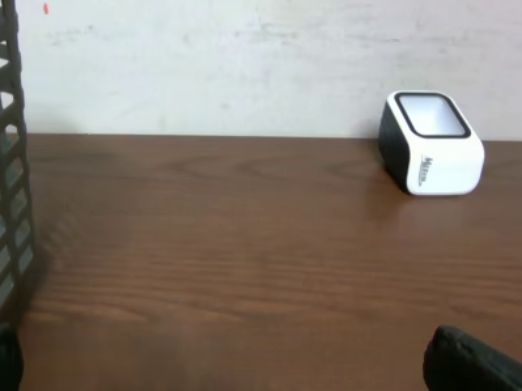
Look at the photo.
the scanner near column 432, row 144 est. width = 11.4 centimeters
